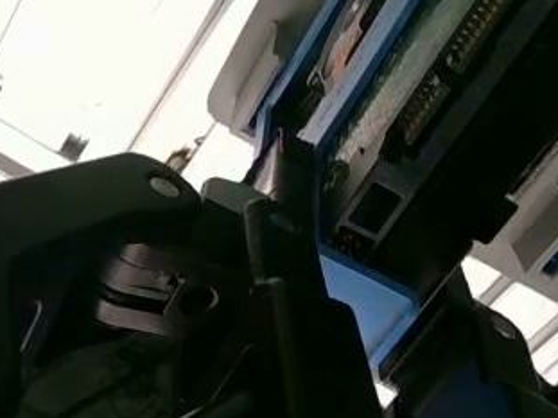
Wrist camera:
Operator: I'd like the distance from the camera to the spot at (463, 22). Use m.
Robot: About 0.120 m
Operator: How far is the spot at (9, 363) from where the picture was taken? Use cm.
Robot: About 7.2 cm
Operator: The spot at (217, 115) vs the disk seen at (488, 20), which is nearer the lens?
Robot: The disk seen at (488, 20)
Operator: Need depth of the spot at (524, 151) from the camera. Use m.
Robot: About 0.121 m
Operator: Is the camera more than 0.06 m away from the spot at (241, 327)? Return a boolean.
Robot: True
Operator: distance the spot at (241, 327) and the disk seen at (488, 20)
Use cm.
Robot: About 6.4 cm
